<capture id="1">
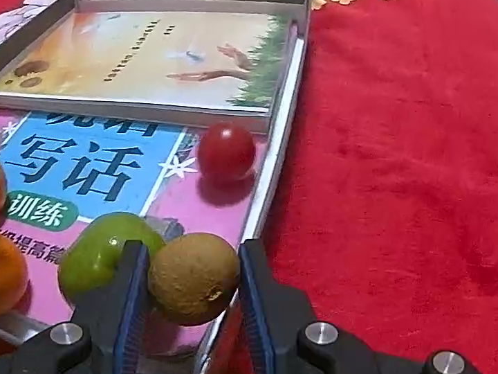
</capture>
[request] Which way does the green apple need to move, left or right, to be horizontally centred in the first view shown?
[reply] Right
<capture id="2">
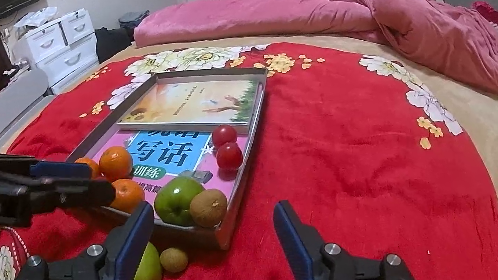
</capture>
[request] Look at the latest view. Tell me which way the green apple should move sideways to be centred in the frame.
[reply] Right
